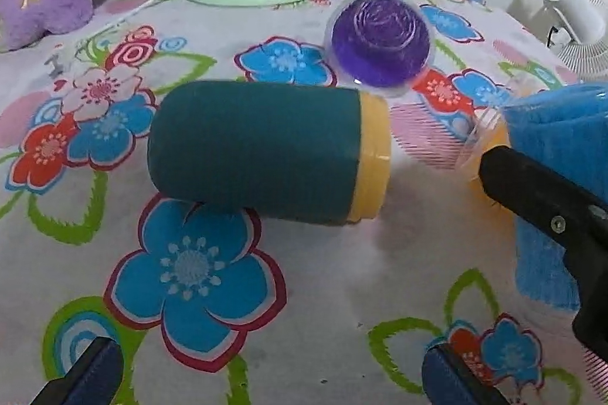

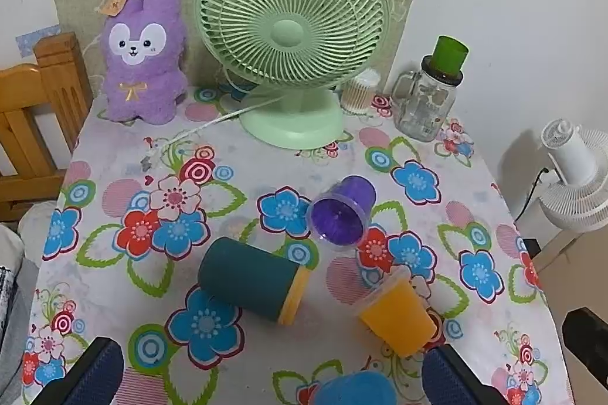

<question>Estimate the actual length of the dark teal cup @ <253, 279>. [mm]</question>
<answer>108 mm.</answer>
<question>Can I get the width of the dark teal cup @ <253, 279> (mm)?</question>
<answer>63 mm.</answer>
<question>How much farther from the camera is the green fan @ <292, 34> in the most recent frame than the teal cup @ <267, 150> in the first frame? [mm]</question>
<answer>187 mm.</answer>
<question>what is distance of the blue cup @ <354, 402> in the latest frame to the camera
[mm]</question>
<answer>273 mm.</answer>
